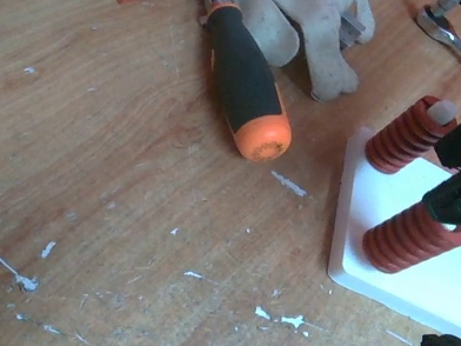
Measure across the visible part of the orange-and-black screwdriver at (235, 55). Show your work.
True span ≈ 3.2 cm
Edge pixels: (212, 63), (259, 48)
Apparent span = sqrt((259 - 212)^2 + (63 - 48)^2) = 49 px
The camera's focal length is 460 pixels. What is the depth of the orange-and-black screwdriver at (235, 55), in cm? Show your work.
Distance = focal length * true span / apparent span = 460 * 3.2 / 49 = 30.0 cm
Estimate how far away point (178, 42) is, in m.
0.322
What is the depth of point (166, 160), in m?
0.275
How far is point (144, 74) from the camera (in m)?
0.298
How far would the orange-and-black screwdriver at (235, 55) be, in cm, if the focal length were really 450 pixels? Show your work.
Distance = focal length * true span / apparent span = 450 * 3.2 / 49 = 29.4 cm
